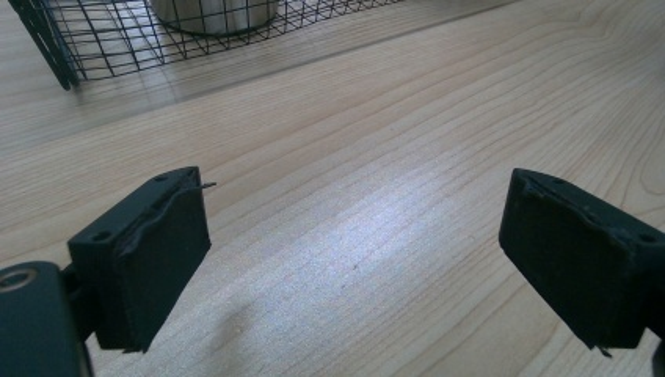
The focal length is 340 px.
Check: the spot at x=532, y=230 nearer than 0.2 metres to camera?
A. Yes B. No
Answer: A
Distance between the spot at x=320, y=219 and the spot at x=109, y=322 please
A. 0.20 metres B. 0.09 metres
Answer: B
How far does the spot at x=109, y=322 lie from the point of view of this shot?
A. 0.07 metres B. 0.14 metres
Answer: A
Depth estimate for the spot at x=79, y=219, please.
A. 0.14 metres B. 0.39 metres C. 0.27 metres D. 0.19 metres
Answer: A
How much distance separates the camera from the spot at x=215, y=126?
A. 0.18 metres B. 0.35 metres
Answer: A
in the picture how much farther away the spot at x=432, y=255 is than the spot at x=101, y=330
A. 0.08 metres B. 0.02 metres C. 0.04 metres
Answer: A
Say the depth of the spot at x=320, y=219.
A. 0.15 metres B. 0.68 metres C. 0.25 metres D. 0.41 metres
Answer: A
need distance the spot at x=532, y=230 to the spot at x=432, y=255
A. 0.06 metres B. 0.03 metres
Answer: A
